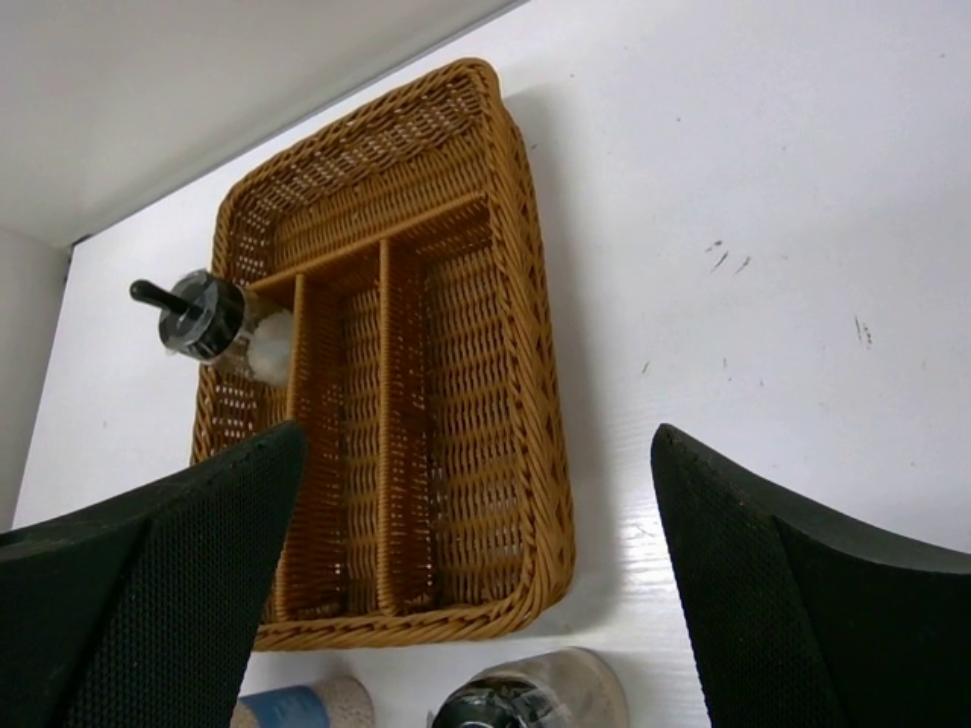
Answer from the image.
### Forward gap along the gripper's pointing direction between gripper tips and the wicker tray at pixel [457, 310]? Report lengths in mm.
about 231 mm

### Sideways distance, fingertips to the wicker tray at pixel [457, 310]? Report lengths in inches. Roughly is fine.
1 in left

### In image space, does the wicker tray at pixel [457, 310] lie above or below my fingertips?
above

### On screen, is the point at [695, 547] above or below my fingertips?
below

